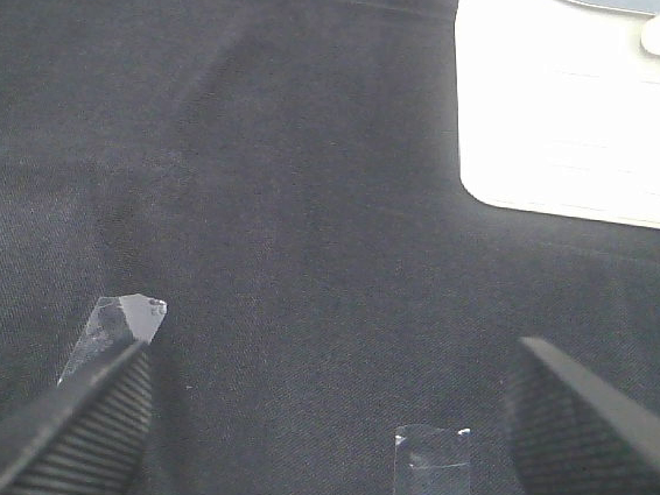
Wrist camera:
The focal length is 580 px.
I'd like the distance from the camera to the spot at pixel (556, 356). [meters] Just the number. 0.109
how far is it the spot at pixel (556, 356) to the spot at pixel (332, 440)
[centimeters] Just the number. 27.0
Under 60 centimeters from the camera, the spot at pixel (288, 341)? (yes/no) yes
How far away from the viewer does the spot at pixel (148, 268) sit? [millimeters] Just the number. 421
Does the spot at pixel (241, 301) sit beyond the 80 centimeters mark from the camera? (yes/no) no
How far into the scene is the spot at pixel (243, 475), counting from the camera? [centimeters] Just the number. 34.2
